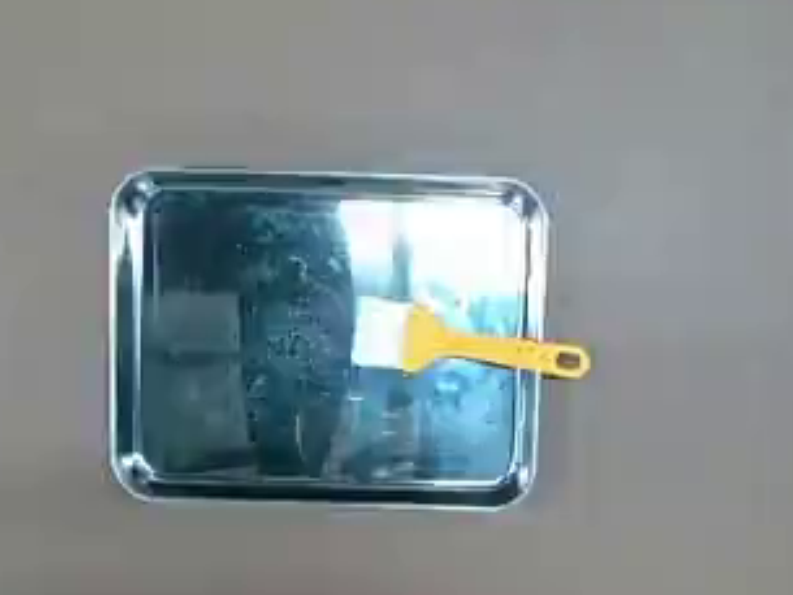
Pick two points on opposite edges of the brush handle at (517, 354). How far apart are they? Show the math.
Actual size ≈ 9.3 cm
Endpoints: (442, 345), (589, 364)
Size in the image = √((589 − 442)² + (364 − 345)²) = 148 px
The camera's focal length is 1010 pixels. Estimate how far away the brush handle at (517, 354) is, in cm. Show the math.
Depth = focal length × actual size / size in the image = 1010 × 9.3 / 148 = 63.5 cm
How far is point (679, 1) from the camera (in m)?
0.61
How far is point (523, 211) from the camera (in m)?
0.62
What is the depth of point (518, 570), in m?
0.66
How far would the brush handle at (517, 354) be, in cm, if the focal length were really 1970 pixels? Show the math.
Depth = focal length × actual size / size in the image = 1970 × 9.3 / 148 = 123.8 cm
